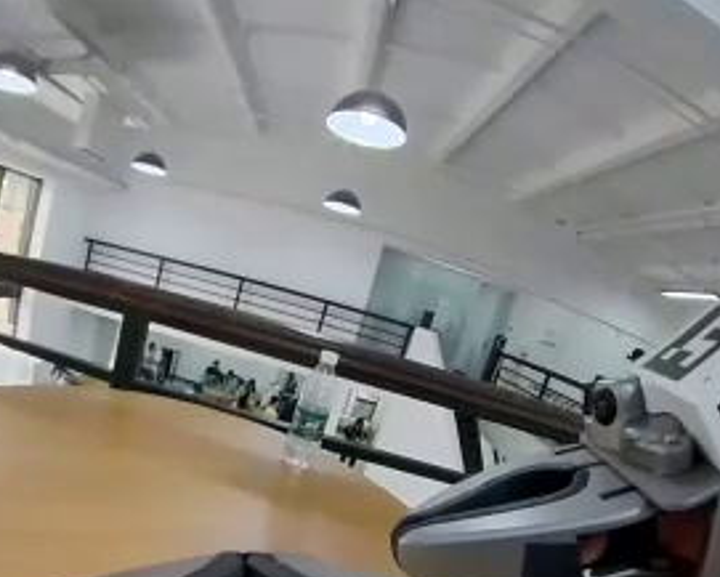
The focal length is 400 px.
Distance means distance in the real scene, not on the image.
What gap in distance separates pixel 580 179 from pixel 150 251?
6195 mm

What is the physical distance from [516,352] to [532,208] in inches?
95.01

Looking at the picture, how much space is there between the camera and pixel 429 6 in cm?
340.4

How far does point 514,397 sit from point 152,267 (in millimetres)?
5811

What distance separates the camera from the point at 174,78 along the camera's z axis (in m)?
4.749

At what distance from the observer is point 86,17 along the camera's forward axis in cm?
334.3

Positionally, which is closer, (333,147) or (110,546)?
(110,546)

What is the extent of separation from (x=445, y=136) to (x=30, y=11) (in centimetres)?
532.0

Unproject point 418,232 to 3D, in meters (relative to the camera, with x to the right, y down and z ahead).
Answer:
(0.930, -0.882, 6.606)

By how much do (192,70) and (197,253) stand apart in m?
2.603

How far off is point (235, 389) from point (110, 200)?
3608 mm

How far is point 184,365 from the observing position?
5.608 metres

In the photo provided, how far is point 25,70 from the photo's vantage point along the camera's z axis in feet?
7.733

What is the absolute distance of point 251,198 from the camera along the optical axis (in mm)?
6013

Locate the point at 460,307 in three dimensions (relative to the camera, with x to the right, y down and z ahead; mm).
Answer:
(1692, 290, 6934)

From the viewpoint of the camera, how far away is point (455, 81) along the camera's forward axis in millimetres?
4544

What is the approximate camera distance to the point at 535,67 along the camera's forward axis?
3730 mm

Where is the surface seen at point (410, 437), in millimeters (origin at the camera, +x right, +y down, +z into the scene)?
(657, 1746, 4685)

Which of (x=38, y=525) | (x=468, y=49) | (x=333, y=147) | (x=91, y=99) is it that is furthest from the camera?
(x=333, y=147)

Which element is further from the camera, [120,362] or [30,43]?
[30,43]

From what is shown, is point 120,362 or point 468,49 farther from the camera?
point 468,49

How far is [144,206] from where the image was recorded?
18.445 feet

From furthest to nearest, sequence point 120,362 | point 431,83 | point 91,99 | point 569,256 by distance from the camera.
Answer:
1. point 569,256
2. point 431,83
3. point 91,99
4. point 120,362
